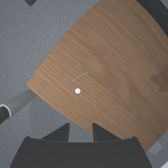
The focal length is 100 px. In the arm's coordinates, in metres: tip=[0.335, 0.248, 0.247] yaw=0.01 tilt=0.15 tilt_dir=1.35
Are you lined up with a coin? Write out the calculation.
Coin: at (77, 90)
Going straight down, the gripper lands at: (78, 87)
Error right in the picture ≈ -0.005 m
Error up in the picture ≈ -0.015 m
Picture right, in the arm's axes = (cos(yaw), sin(yaw)) = (cos(0.01), sin(0.01)) = (1.000, 0.010)
Picture up, in the arm's axes = (-sin(yaw), cos(yaw)) = (-0.010, 1.000)
Move = error right × picture right + error up × picture up = -0.005 × (1.000, 0.010) + (-0.015) × (-0.010, 1.000) = (-0.005, -0.015) m
Target = tip + move = (0.335, 0.248) + (-0.005, -0.015) = (0.330, 0.233) m
Distance to move = √((-0.005)² + (-0.015)²) = 0.016 m
Lined up (within 0.02 m)? 0.016 < 0.02, so yes
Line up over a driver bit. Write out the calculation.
Driver bit: at (80, 76)
Going straight down, the gripper lands at: (78, 87)
Error right in the picture ≈ 0.006 m
Error up in the picture ≈ 0.045 m
Picture right, in the arm's axes = (cos(yaw), sin(yaw)) = (cos(0.01), sin(0.01)) = (1.000, 0.010)
Picture up, in the arm's axes = (-sin(yaw), cos(yaw)) = (-0.010, 1.000)
Move = error right × picture right + error up × picture up = 0.006 × (1.000, 0.010) + 0.045 × (-0.010, 1.000) = (0.006, 0.045) m
Target = tip + move = (0.335, 0.248) + (0.006, 0.045) = (0.341, 0.293) m
Distance to move = √(0.006² + 0.045²) = 0.045 m
Lined up already (within 0.02 m)? 0.045 ≥ 0.02, so no
